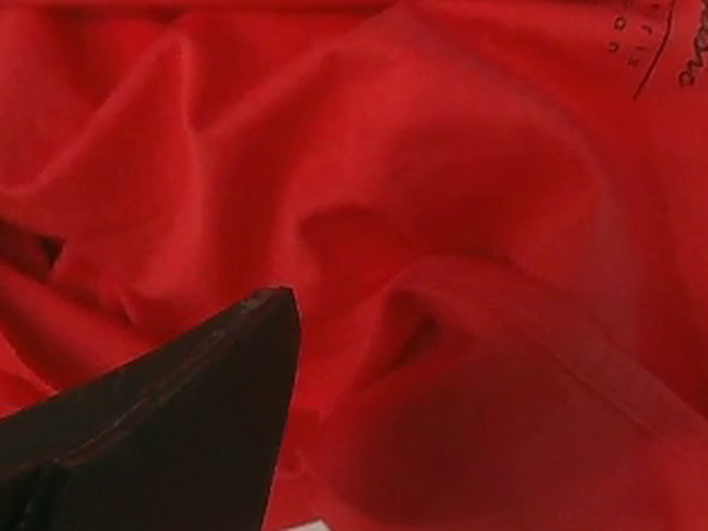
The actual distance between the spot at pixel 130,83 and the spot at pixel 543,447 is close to 108 millimeters.
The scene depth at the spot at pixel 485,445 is 174 millimeters.
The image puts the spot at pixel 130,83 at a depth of 179 millimeters.
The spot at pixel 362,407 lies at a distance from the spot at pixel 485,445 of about 26 millimeters.
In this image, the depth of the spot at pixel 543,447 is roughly 174 millimeters.
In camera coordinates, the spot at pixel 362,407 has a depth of 181 millimeters.
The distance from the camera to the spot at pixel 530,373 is 170 millimeters.
